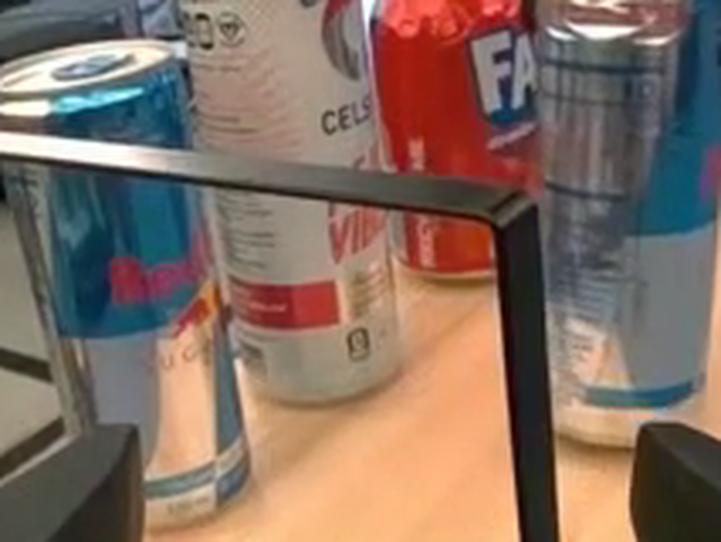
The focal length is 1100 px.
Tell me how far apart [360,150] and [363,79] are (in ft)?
0.077

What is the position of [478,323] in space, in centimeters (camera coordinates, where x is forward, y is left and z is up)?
(44.0, -4.6, -2.1)

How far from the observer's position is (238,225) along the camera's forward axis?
37.1cm

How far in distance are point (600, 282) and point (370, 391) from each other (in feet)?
0.366

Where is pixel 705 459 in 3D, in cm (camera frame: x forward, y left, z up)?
(9.6, -2.9, -1.6)

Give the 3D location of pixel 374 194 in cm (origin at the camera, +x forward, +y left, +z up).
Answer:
(17.6, -0.2, 1.2)

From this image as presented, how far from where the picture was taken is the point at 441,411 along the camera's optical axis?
38.0 centimetres

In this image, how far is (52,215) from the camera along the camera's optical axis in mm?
291

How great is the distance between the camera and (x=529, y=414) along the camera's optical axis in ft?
0.569

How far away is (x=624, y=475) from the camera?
33.0 cm

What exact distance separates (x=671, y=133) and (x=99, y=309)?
16.3cm

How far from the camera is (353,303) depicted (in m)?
0.386

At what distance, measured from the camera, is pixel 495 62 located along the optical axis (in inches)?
16.56

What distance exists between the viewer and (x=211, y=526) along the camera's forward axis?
1.103ft

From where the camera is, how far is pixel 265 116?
34.4 centimetres
